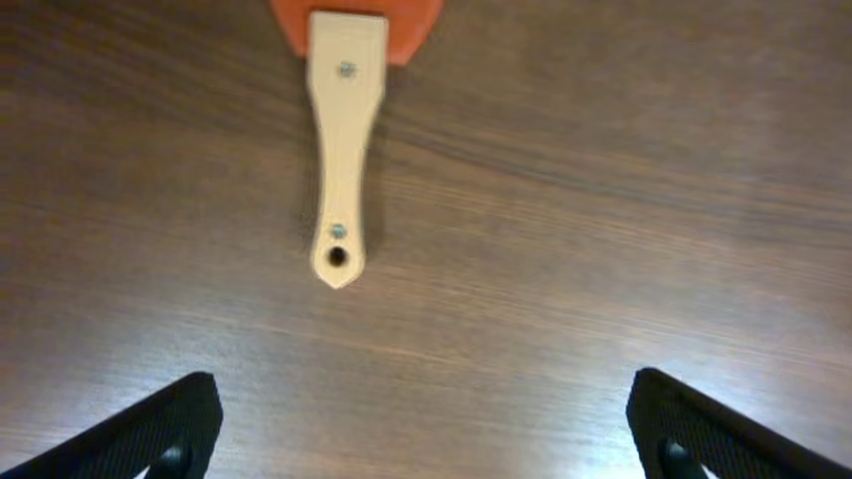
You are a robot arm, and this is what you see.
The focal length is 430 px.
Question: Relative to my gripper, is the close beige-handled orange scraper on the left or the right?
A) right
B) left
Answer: B)

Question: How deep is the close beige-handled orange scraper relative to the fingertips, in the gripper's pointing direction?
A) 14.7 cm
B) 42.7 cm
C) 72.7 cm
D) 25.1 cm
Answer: A)

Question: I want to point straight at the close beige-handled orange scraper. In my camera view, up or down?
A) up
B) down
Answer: A)

